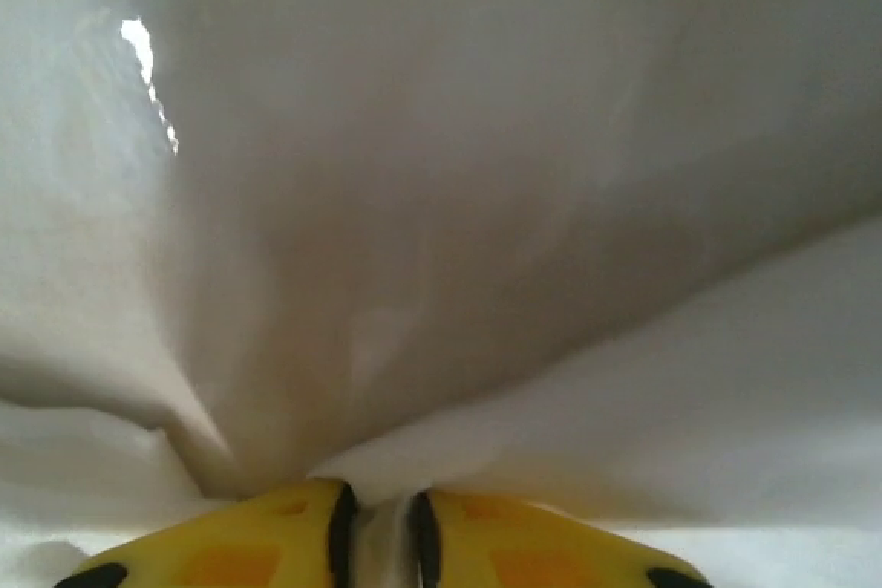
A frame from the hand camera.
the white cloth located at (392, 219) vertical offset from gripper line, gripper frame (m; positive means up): 0.04
